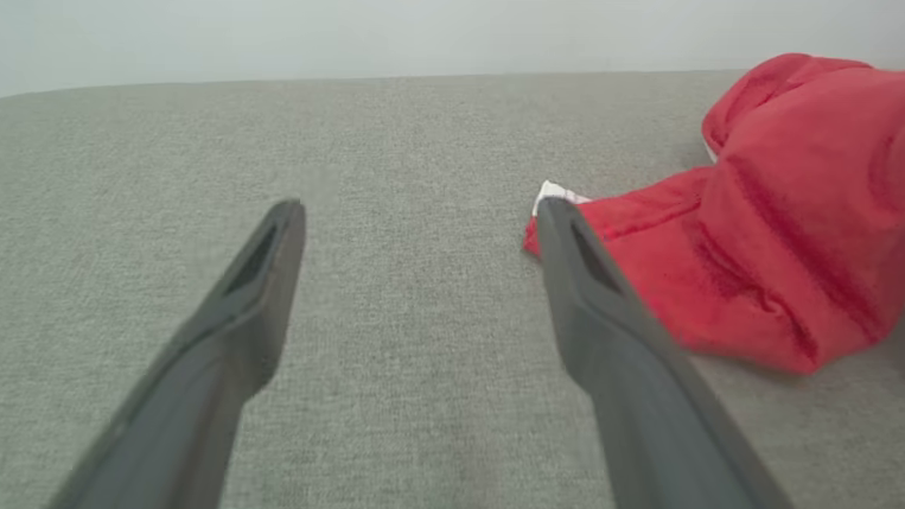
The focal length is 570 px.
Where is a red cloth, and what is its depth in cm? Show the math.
Pixel: (764, 245)
Opposite edges: (835, 358), (904, 72)
Apparent size = sqrt((904 - 835)**2 + (358 - 72)**2) = 294 px
Real size ~ 10.0 cm
Depth = focal length * real size / apparent size = 570 * 10.0 / 294 = 19.4 cm
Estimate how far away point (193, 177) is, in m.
0.305
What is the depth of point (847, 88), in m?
0.203
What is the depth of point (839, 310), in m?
0.199
